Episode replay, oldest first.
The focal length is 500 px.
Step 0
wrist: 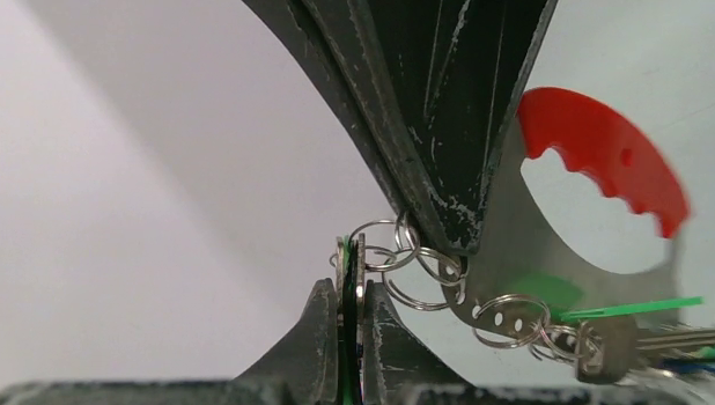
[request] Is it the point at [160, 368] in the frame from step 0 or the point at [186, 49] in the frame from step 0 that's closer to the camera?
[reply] I'd say the point at [160, 368] in the frame from step 0.
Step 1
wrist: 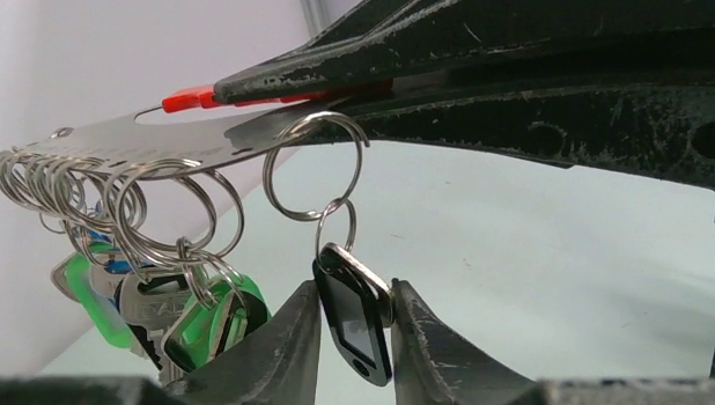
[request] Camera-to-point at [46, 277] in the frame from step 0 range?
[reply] 61.3 cm from the camera.
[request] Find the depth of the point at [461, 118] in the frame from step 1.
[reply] 11.8 cm or so.
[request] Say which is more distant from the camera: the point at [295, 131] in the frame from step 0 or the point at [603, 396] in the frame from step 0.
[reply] I think the point at [295, 131] in the frame from step 0.
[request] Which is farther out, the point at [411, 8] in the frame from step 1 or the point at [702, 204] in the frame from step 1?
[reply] The point at [702, 204] in the frame from step 1 sits farther back.
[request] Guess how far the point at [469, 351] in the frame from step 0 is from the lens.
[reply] It's roughly 56.4 cm from the lens.
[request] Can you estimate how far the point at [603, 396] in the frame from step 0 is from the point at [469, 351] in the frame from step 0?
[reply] 56.3 cm or so.
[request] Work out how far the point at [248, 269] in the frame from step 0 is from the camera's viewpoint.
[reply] It's roughly 72.2 cm from the lens.
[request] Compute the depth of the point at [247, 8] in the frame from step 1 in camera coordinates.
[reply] 82.1 cm or so.
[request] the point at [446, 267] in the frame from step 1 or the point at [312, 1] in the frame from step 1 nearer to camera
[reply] That's the point at [446, 267] in the frame from step 1.
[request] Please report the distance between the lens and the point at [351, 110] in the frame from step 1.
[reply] About 12.5 cm.
